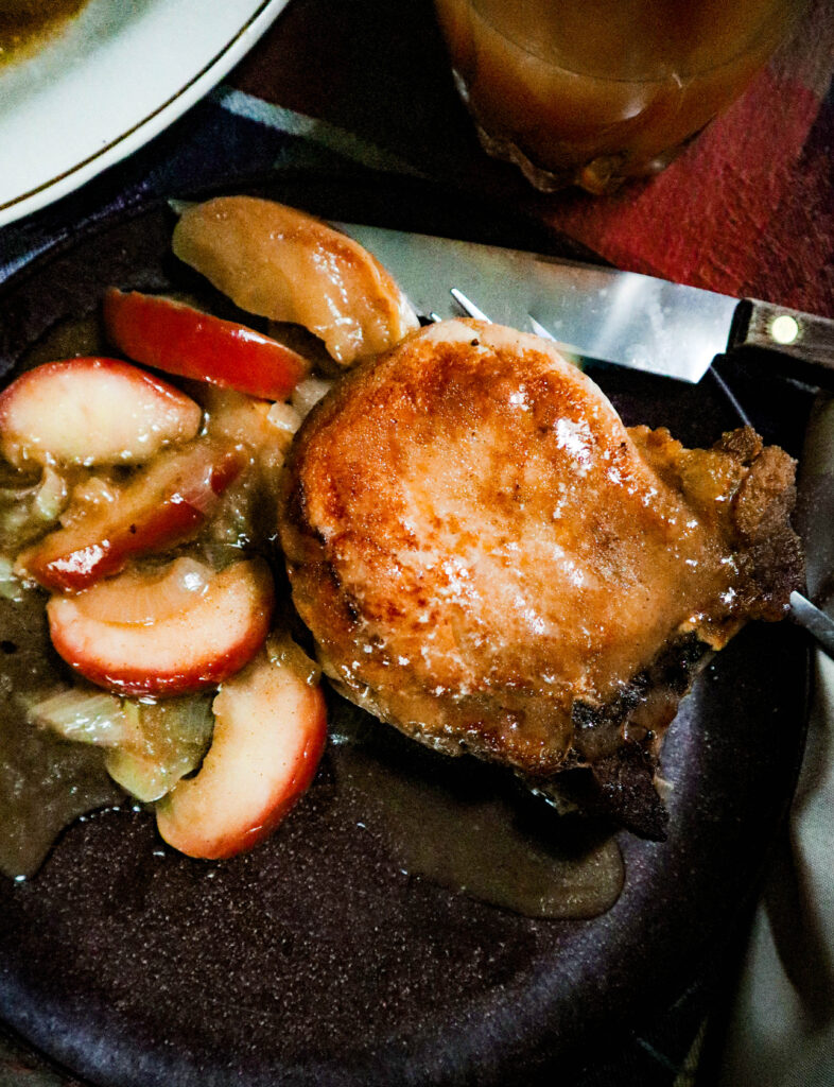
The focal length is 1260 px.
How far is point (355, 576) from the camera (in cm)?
32.6
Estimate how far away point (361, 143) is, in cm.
40.2
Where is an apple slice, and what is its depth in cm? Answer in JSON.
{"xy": [294, 273], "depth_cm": 36.3}
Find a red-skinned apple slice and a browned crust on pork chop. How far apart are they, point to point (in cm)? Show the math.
Red-skinned apple slice: pixel (169, 637), depth ~ 35.5 cm
Browned crust on pork chop: pixel (518, 542), depth ~ 33.0 cm
Difference across the image ~ 10.0 cm
Depth difference = 35.5 - 33.0 = 2.5 cm
Distance = sqrt(difference across the image**2 + depth difference**2) = sqrt(10.0**2 + 2.5**2) = 10.3 cm
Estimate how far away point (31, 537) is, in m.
0.370
